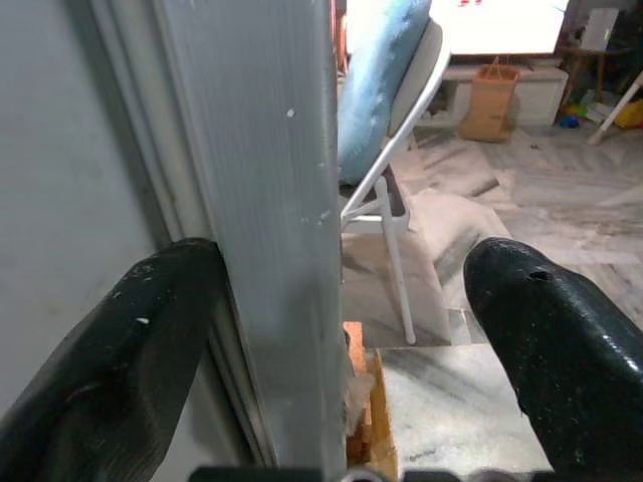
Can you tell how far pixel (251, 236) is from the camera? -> 3.7 inches, roughly.
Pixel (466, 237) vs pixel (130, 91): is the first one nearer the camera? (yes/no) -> No
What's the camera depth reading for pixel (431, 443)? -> Around 34.0 inches.
